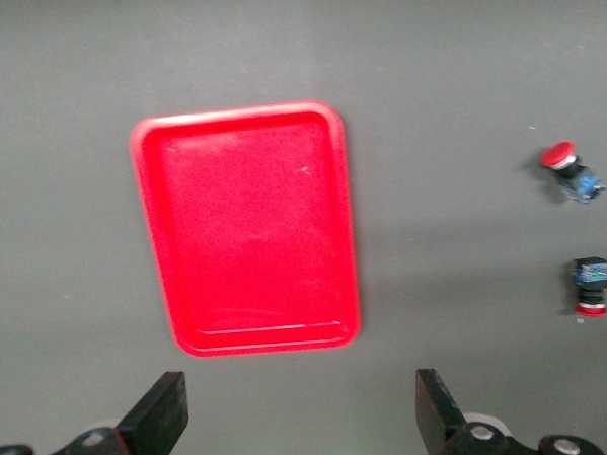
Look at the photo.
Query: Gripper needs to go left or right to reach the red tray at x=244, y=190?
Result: Left
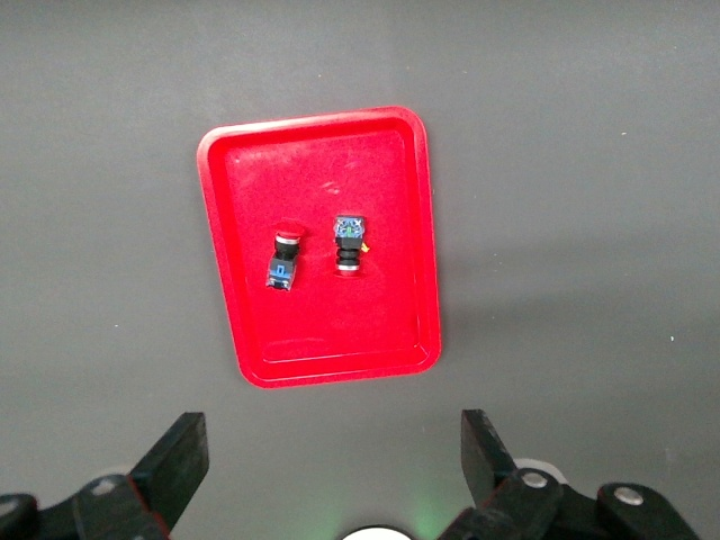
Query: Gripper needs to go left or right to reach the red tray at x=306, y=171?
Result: Left
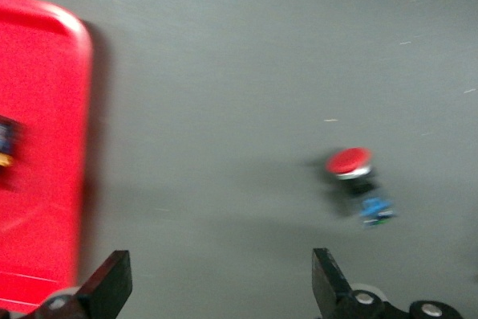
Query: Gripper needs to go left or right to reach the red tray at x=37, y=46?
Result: Left
